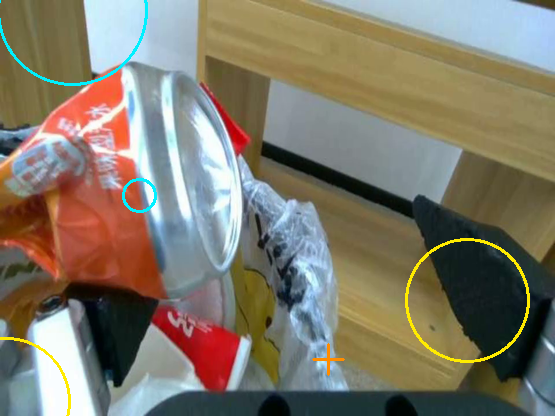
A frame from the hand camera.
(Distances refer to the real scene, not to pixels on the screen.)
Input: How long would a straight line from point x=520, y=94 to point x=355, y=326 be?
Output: About 36.7 centimeters apart.
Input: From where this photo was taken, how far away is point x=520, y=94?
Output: The camera is 33.9 centimeters from point x=520, y=94.
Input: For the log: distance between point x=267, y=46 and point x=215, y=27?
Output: About 8.1 centimeters apart.
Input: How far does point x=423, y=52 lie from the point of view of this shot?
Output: 35.2 centimeters, roughly.
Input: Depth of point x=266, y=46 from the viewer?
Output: That's 40.0 centimeters.
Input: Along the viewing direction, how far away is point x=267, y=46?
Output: It's roughly 40.0 centimeters from the lens.
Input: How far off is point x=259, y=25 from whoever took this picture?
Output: About 39.3 centimeters.
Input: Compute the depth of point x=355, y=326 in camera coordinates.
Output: 53.3 centimeters or so.
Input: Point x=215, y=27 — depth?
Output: Roughly 41.0 centimeters from the viewpoint.
